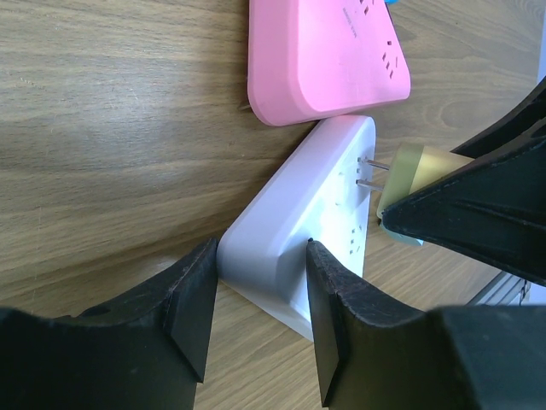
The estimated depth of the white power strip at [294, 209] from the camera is 6 inches.
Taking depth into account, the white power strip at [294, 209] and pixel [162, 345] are 3 inches apart.
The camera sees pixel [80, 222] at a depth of 5 inches.
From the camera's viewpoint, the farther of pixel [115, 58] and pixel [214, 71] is pixel [214, 71].
